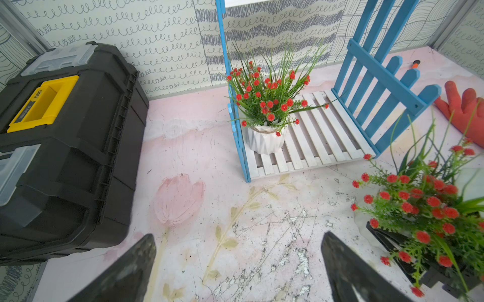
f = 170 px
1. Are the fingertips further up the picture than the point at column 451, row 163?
no
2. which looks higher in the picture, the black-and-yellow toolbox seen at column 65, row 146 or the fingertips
the black-and-yellow toolbox seen at column 65, row 146
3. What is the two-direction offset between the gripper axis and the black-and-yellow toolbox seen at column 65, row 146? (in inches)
left 9.8 inches, down 0.8 inches
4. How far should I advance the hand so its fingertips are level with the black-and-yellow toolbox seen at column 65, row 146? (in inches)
6.1 inches
